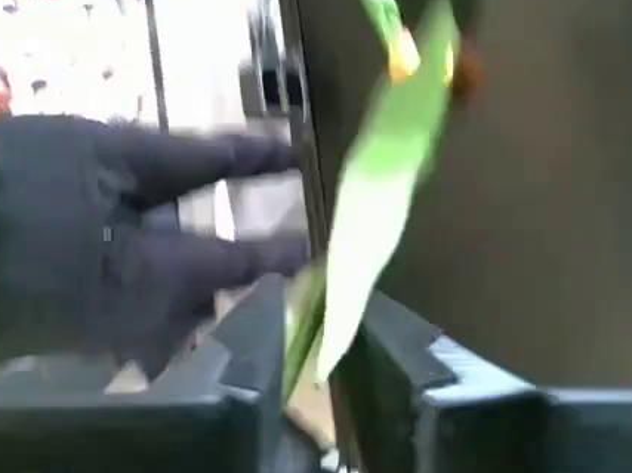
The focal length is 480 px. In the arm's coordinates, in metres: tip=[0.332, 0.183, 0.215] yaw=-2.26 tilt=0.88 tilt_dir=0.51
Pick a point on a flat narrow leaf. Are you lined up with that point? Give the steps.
Flat narrow leaf: pixel (375, 212)
Where the gripper would land if lowered vertically: (600, 225)
Error right in the picture ≈ 0.017 m, ignoring height (the point only appears left of the landing spot because of the viewpoint)
Error up in the picture ≈ 0.019 m
Picture right, in the arm's axes = (cos(yaw), sin(yaw)) = (cos(-2.26), sin(-2.26)) = (-0.636, -0.772)
Picture up, in the arm's axes = (-sin(yaw), cos(yaw)) = (0.772, -0.636)
Move = error right · picture right + error up · picture up = 0.017 · (-0.636, -0.772) + 0.019 · (0.772, -0.636) = (0.004, -0.025) m
Target = tip + move = (0.332, 0.183) + (0.004, -0.025) = (0.336, 0.158) m
Distance to move = √(0.004² + (-0.025)²) = 0.025 m
Lined up (within 0.02 m)? 0.025 ≥ 0.02, so no
